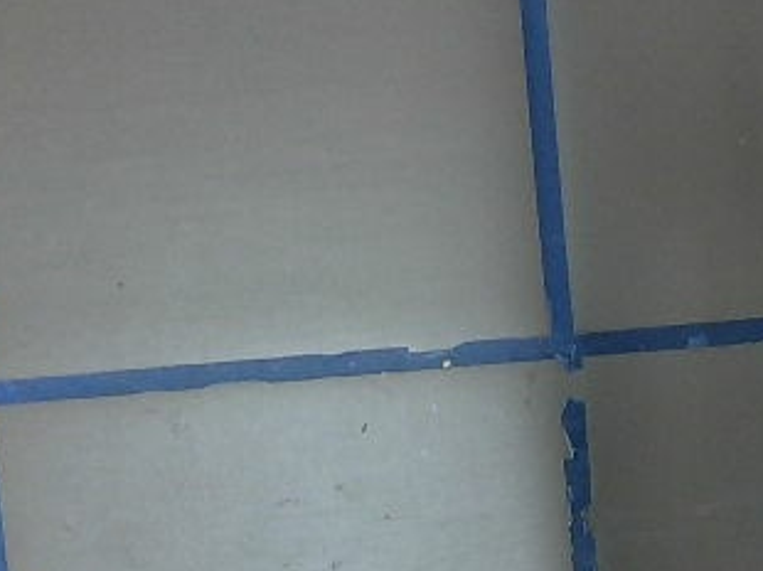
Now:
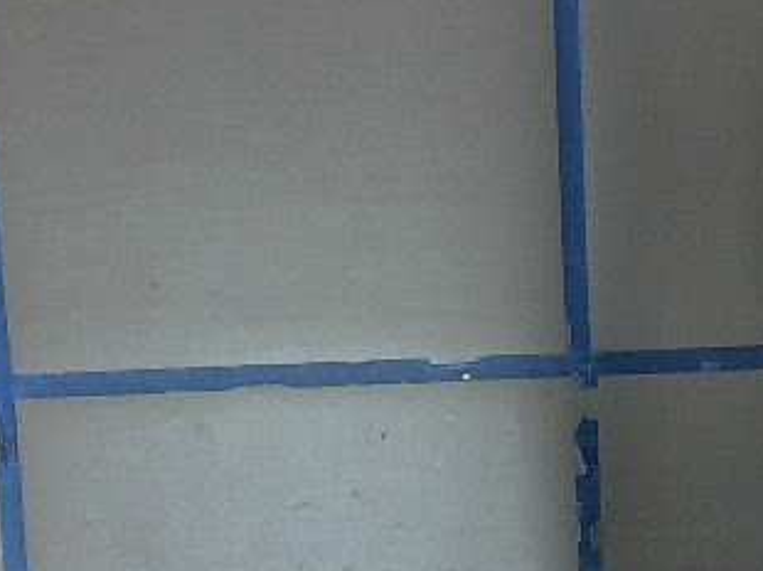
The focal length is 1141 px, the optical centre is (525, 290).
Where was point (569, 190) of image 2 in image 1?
[544, 168]
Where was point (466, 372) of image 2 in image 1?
[447, 360]
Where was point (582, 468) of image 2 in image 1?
[569, 452]
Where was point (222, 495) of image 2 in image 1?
[204, 496]
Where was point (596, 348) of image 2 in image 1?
[579, 329]
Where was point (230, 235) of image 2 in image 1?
[197, 230]
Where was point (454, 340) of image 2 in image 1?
[432, 327]
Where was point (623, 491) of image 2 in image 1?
[613, 474]
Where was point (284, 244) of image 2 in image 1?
[253, 237]
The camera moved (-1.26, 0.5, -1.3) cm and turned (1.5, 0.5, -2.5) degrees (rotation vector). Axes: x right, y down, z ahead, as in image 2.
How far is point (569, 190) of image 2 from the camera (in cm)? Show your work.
In image 1: (544, 168)
Lens distortion: small
With the camera's turn undone = (544, 168) rotated by (-1.5, -0.5, 2.5) degrees = (539, 199)
Disparity in x = 539 - 569 = -30 px
Pixels from centre = 539 - 525 = 14 px
Depth = (focal length × move right - pixels from centre × move ahead) / disparity = (1141 × (-1.26) - 14 × (-1.3)) / (-30) = (-1437.66 - (-18.2)) / (-30) = -1419.46 / (-30) = 47.3 cm
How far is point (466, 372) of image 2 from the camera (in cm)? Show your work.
In image 1: (447, 360)
Lens distortion: small
With the camera's turn undone = (447, 360) rotated by (-1.5, -0.5, 2.5) degrees = (433, 386)
Disparity in x = 433 - 466 = -33 px
Pixels from centre = 433 - 525 = -92 px
Depth = (focal length × move right - pixels from centre × move ahead) / disparity = (1141 × (-1.26) - (-92) × (-1.3)) / (-33) = (-1437.66 - 119.6) / (-33) = -1557.26 / (-33) = 47.2 cm
